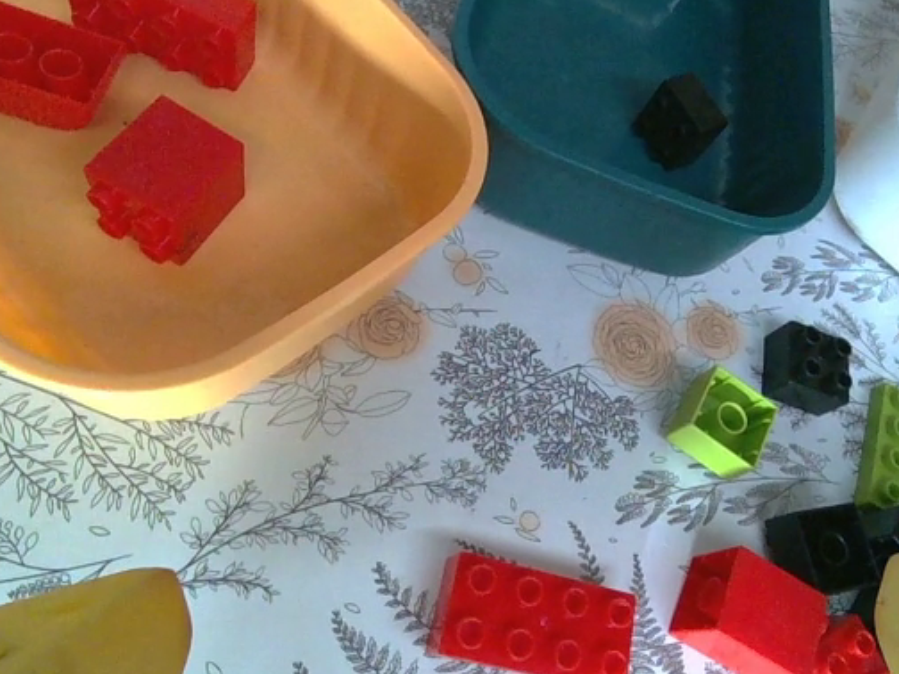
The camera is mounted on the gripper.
### Which is the far one, the teal bin near 585,8 or the red lego near 509,617?
My answer is the teal bin.

### Tell me how wide the red lego near 509,617 is. Give it in cm.
About 3.1 centimetres, judging by the image.

### wondering how long the red lego near 509,617 is
Give it in cm.
About 6.4 centimetres, I think.

